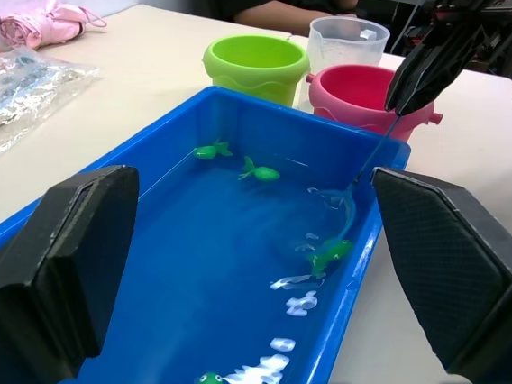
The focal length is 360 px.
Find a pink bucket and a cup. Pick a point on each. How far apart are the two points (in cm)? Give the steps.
Pink bucket: at (348, 93), depth: about 38.6 cm
Cup: at (260, 59), depth: about 43.4 cm
Difference across the image: about 10.8 cm
Depth difference = 43.4 - 38.6 = 4.8 cm
Straight-line distance = sqrt(difference across the image^2 + depth difference^2) = sqrt(10.8^2 + 4.8^2) = 11.8 cm
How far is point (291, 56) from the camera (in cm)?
41.8
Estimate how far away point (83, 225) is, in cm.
6.2
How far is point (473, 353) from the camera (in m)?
0.064
